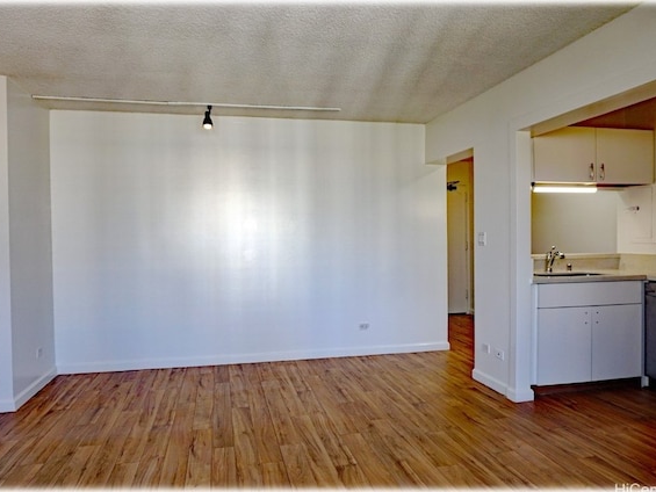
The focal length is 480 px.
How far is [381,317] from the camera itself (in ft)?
17.0

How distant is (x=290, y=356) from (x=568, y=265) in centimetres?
291

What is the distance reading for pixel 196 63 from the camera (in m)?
3.34

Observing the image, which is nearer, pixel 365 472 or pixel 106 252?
pixel 365 472

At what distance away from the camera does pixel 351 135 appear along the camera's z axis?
5.10 m

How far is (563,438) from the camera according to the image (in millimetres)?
2940

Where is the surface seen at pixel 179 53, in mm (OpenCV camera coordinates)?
(-983, -1271, 3171)

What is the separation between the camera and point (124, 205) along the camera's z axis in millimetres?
4622

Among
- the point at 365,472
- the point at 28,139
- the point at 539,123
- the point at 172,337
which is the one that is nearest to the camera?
the point at 365,472

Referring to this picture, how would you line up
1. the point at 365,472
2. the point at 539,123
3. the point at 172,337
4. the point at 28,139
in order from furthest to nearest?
the point at 172,337
the point at 28,139
the point at 539,123
the point at 365,472

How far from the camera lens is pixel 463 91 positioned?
400 centimetres

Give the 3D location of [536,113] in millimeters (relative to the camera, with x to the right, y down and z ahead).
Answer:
(1481, -942, 3356)

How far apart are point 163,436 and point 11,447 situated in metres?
0.89

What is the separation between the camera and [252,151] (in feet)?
16.0

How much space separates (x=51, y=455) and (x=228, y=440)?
1.01 m

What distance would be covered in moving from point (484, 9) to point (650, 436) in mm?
2738

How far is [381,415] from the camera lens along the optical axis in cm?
337

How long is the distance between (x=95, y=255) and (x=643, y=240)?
521 centimetres

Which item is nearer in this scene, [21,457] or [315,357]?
[21,457]

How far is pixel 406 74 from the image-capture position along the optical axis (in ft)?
11.8

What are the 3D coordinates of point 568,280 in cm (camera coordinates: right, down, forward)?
(189, 27, 372)

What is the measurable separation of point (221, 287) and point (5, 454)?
2.29 meters

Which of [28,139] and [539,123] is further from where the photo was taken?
[28,139]
